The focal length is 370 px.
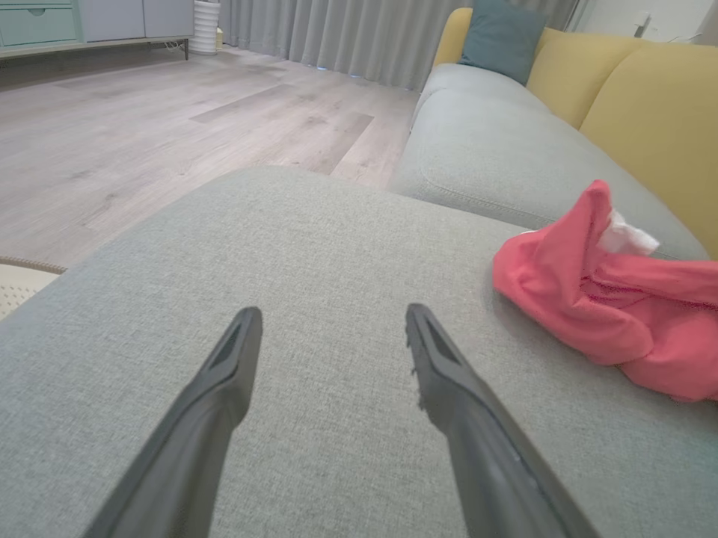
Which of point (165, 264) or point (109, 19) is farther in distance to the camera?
point (109, 19)

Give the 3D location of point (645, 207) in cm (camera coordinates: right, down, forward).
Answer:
(53.8, -11.6, 71.3)

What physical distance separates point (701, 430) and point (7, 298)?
0.849m

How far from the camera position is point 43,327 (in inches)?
8.44

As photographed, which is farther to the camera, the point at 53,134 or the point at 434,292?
the point at 53,134

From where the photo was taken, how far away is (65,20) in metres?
1.634

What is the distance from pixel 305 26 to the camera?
3.347m

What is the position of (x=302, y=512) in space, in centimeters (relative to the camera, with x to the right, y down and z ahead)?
(-2.6, 11.4, 16.1)

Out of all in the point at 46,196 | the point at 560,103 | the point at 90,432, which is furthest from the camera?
the point at 560,103

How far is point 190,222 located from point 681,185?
1018 mm

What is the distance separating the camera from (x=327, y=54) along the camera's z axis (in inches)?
135.68

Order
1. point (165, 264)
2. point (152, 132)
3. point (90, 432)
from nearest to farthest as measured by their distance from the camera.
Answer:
point (90, 432)
point (165, 264)
point (152, 132)

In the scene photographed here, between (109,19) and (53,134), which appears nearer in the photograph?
(53,134)

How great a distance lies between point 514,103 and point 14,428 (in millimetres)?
1566

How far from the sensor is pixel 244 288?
26.4cm

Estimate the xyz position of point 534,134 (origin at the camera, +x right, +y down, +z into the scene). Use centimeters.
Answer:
(43.2, -33.1, 94.0)

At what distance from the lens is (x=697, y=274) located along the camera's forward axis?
0.245 m

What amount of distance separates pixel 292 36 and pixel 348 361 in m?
3.925

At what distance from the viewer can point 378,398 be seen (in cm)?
21.2

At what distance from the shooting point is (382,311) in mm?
269

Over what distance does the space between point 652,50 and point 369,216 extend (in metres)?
1.360

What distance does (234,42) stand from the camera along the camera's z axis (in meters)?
3.518

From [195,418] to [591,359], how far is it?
28.2cm
